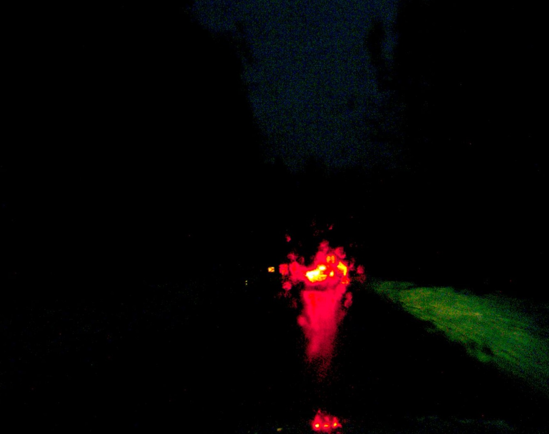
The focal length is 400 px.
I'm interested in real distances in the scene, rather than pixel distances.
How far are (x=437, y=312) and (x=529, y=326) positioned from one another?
3426 millimetres

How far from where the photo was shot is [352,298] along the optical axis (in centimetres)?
1674

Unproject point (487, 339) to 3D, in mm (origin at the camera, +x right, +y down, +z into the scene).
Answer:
(3879, 2225, 6731)

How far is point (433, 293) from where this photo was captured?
1401 centimetres

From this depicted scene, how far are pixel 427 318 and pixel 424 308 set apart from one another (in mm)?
2035

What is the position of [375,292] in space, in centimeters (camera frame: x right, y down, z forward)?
(494, 370, 1972)

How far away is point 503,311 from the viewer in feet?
30.6

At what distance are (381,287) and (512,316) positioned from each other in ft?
41.4

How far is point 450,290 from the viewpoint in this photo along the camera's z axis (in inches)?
552

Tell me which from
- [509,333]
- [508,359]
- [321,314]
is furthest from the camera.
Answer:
[321,314]

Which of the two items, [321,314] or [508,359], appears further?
[321,314]

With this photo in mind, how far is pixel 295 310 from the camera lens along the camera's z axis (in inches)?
526

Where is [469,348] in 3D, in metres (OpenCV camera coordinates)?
(3.25, 2.19, 6.24)

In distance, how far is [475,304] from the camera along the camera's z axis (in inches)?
423

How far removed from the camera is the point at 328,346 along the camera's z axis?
7174 mm

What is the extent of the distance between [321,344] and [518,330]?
154 inches

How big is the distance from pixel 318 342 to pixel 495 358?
326 centimetres

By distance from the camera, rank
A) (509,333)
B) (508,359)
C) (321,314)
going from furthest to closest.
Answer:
(321,314)
(509,333)
(508,359)

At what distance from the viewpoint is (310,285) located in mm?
26130

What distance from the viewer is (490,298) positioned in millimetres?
11176

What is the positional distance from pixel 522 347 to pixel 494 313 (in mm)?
3568

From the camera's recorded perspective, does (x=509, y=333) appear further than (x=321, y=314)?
No
